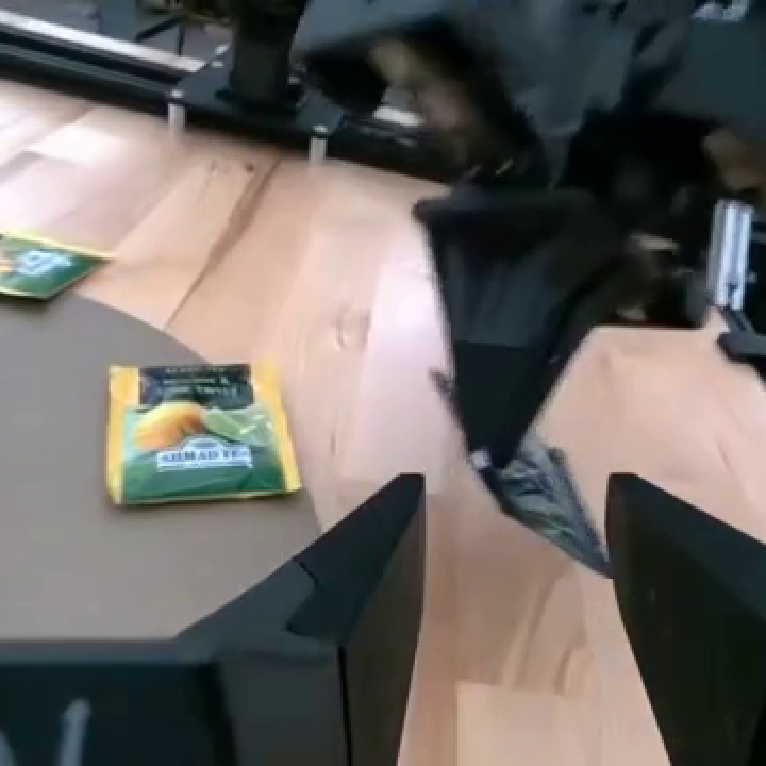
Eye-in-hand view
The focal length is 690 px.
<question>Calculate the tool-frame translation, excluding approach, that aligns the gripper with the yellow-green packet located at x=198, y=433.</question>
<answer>left by 10.7 centimetres / down by 4.8 centimetres</answer>
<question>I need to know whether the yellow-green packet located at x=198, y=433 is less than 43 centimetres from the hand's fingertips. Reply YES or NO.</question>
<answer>YES</answer>
